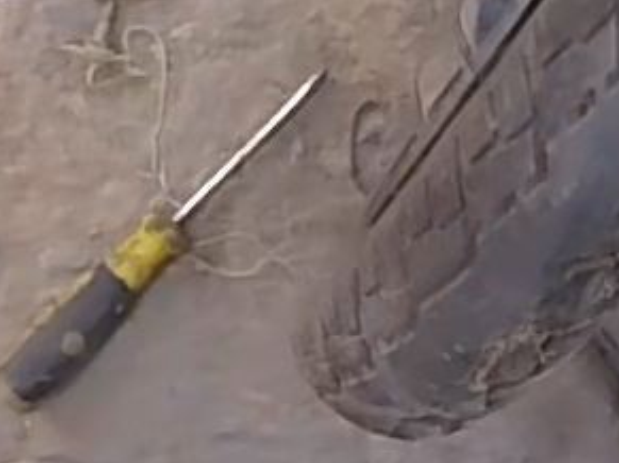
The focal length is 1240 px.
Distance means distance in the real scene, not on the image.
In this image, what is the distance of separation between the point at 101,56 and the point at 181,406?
0.160 m

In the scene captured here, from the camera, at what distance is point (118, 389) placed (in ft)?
1.880

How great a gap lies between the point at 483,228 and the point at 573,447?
0.358 m

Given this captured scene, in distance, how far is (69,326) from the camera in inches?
21.32

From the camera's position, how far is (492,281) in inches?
10.44

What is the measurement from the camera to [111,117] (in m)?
0.566

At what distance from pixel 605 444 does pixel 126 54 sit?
28.9cm

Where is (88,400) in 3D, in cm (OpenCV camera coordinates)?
(-9.6, 7.4, 57.3)

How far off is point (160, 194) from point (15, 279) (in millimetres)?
72

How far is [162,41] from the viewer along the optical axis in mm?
564

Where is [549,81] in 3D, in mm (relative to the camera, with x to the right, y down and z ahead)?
(47, -30, 240)

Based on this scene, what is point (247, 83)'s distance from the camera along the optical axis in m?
0.564

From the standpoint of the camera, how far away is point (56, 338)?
0.540m

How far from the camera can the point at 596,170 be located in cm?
24.2

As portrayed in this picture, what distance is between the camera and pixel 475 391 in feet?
0.974

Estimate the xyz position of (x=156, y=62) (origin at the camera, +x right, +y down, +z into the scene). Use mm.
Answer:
(-68, -76, 565)

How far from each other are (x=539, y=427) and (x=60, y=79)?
0.273 meters
